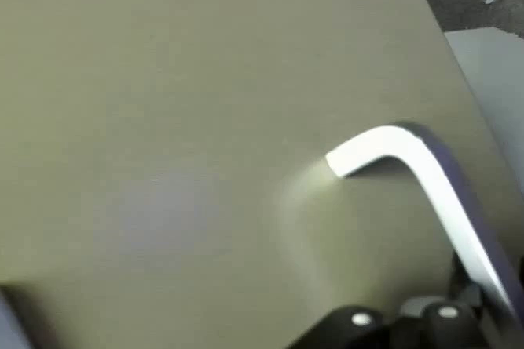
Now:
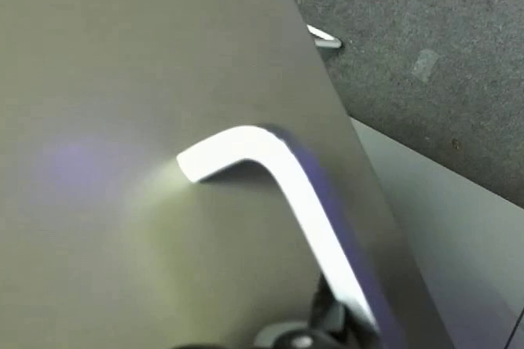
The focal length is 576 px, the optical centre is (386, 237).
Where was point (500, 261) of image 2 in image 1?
out of view
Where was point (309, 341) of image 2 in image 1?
on the gripper
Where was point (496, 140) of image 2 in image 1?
out of view
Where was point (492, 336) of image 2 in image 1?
out of view
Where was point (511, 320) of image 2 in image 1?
out of view
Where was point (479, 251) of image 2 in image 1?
out of view
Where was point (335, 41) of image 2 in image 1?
out of view
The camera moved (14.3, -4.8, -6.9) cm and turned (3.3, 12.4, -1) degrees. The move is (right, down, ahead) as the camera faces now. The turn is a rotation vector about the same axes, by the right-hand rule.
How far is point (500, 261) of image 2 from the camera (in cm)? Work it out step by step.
In image 1: out of view, so can't triangulate
Estimated depth ~ 93.1 cm
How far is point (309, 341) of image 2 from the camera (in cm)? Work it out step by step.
In image 1: it moves with the camera, so can't triangulate
Estimated depth ~ 11.6 cm
